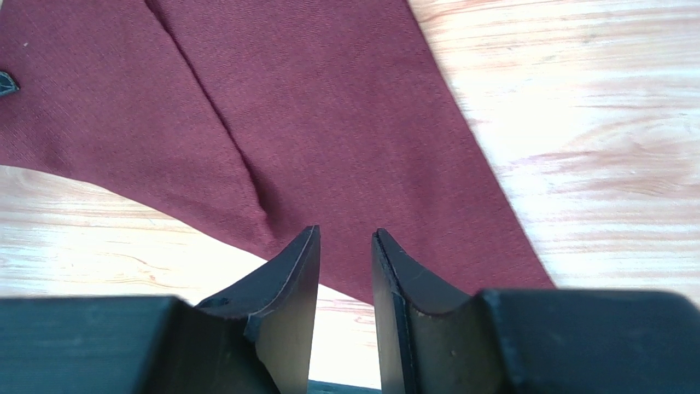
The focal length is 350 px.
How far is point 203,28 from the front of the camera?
0.242 meters

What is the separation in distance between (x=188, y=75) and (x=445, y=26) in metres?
0.177

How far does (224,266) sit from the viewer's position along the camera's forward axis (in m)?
0.272

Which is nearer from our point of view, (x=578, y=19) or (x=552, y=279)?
(x=578, y=19)

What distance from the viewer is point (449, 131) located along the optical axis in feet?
0.694

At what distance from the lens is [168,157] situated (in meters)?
0.265

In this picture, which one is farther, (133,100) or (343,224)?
(133,100)

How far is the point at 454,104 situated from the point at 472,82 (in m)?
0.016

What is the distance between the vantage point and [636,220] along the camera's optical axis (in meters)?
0.195

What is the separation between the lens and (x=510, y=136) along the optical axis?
20.5cm

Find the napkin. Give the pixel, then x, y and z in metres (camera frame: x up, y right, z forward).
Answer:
(328, 123), at (0.047, -0.011, 0.230)

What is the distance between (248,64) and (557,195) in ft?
0.695

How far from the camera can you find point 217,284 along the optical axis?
0.277 metres

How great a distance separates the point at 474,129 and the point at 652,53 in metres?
0.093

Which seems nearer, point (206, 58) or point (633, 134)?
point (633, 134)

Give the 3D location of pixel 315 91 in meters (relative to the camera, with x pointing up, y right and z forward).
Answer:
(0.068, -0.019, 0.229)

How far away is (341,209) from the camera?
9.36 inches

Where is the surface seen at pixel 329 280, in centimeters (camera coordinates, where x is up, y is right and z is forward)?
(-6.0, -1.1, 24.9)
